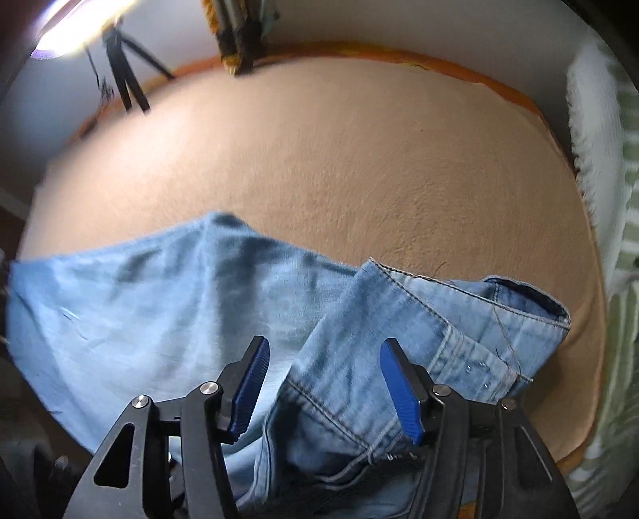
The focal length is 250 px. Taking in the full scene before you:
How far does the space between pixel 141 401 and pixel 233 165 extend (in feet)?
0.661

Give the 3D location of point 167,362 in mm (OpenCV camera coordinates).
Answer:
(-118, 68, 152)

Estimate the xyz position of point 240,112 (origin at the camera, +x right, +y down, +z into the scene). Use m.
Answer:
(-0.090, -0.180, 0.221)

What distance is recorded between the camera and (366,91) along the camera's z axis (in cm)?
22.4

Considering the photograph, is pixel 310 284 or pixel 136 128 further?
pixel 136 128

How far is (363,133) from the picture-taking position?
205 mm

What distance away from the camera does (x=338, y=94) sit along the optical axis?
8.75 inches

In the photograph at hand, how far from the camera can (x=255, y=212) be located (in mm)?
187

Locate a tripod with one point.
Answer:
(123, 67)

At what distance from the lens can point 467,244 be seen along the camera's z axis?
17.5cm

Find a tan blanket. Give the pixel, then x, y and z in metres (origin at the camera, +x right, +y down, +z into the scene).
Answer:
[359, 168], at (0.033, -0.089, 0.194)

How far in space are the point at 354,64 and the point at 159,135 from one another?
27.5cm

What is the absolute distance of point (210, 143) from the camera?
0.692 ft

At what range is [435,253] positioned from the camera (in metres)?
0.174

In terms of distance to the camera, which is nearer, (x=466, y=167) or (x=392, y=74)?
(x=466, y=167)

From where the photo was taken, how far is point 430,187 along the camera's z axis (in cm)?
18.8

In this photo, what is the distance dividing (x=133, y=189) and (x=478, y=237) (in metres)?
0.352

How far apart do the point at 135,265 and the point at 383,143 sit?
253mm

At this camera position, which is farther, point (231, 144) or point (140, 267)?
point (231, 144)
